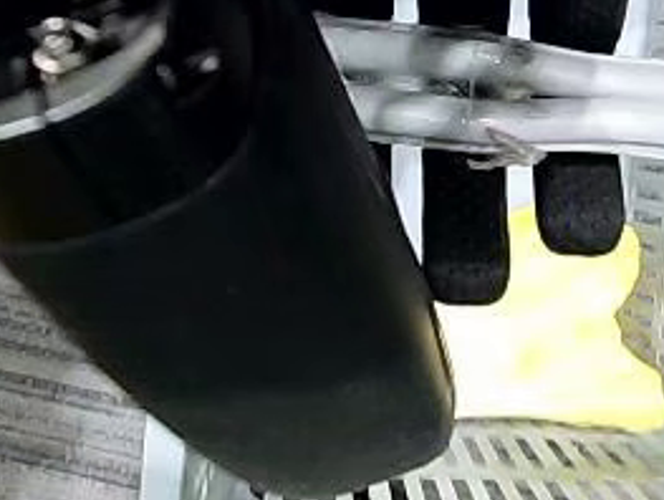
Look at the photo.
Prompt: camera to the surface at (x=627, y=286) longer than camera to the surface at (x=193, y=203)?
Response: Yes

Prompt: Estimate the distance from the camera to the surface at (x=629, y=390). (Unit: m) Just the number.
Response: 0.417

Prompt: How far away from the viewer does the surface at (x=46, y=77) sit? (Unit: m) Just the number.
Response: 0.055

